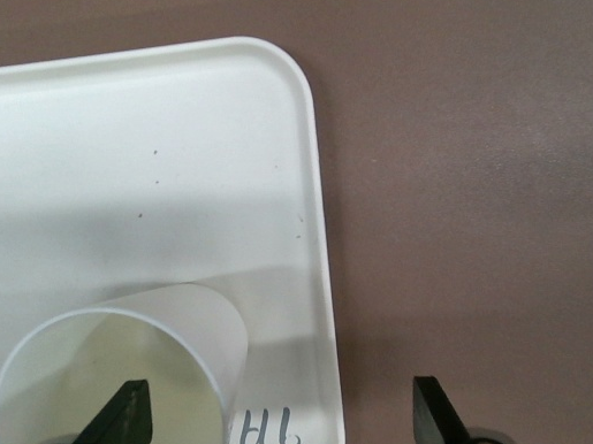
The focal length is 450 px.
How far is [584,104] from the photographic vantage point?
200 millimetres

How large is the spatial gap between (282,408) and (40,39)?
218mm

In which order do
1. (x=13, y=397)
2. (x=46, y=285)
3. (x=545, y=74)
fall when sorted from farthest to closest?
(x=46, y=285) → (x=545, y=74) → (x=13, y=397)

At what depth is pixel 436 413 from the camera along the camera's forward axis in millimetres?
121

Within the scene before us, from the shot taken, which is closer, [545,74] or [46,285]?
[545,74]

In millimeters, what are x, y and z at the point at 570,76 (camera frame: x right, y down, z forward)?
(126, -67, 199)

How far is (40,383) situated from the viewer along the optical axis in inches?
6.28

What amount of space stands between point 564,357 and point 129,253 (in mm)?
218

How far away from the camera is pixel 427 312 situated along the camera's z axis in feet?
0.702

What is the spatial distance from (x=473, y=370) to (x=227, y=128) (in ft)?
0.549

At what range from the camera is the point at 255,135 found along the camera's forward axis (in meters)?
0.211

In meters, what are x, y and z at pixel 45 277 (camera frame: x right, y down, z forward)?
(-0.127, 0.028, 0.228)

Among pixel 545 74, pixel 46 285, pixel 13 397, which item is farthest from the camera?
pixel 46 285

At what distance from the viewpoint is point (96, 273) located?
225 millimetres

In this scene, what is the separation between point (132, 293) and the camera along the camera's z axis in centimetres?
22.4

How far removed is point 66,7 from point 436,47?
179mm

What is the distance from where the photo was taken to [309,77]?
0.211m

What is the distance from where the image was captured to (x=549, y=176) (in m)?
0.204

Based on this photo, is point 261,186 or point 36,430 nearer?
point 36,430

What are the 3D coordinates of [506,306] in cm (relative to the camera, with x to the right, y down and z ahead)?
(10.1, 4.1, 21.0)

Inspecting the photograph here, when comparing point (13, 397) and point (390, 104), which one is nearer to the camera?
point (13, 397)

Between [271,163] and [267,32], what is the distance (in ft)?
0.204

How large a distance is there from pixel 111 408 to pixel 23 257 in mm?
136
